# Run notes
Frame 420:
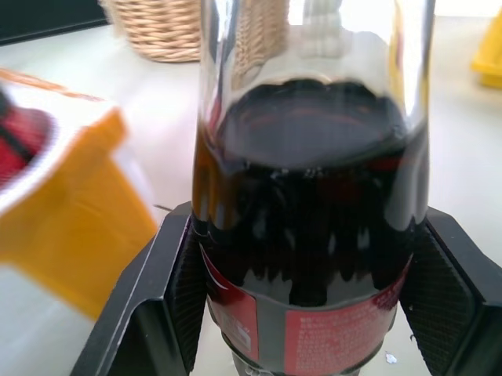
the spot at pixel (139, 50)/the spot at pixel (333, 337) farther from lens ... spot at pixel (139, 50)
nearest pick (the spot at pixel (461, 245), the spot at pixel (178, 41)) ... spot at pixel (461, 245)
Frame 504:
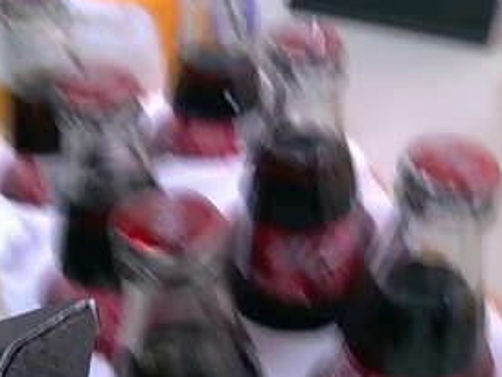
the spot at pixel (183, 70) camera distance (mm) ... 352
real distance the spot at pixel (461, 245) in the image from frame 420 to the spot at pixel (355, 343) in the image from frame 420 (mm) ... 30
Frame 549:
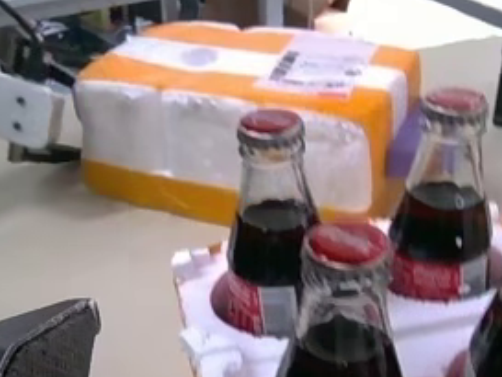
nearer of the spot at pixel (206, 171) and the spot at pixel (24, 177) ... spot at pixel (206, 171)
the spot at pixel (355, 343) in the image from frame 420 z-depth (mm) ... 64
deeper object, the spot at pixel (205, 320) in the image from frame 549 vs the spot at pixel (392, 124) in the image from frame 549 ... spot at pixel (392, 124) in the image from frame 549
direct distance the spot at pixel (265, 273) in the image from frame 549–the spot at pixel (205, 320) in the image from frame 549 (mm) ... 41
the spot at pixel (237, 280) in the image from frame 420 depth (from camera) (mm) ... 60
